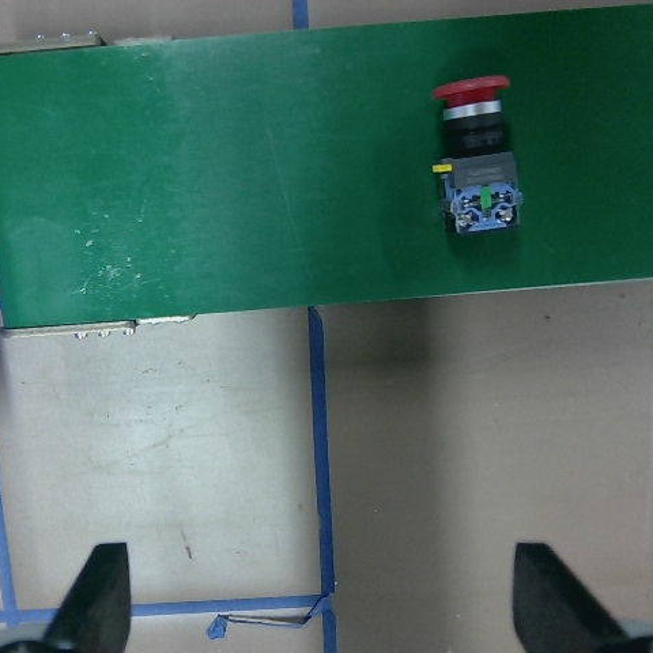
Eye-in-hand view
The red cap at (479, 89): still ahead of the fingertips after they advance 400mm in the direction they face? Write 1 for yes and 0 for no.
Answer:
0
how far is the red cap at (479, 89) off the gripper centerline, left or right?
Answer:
92mm right
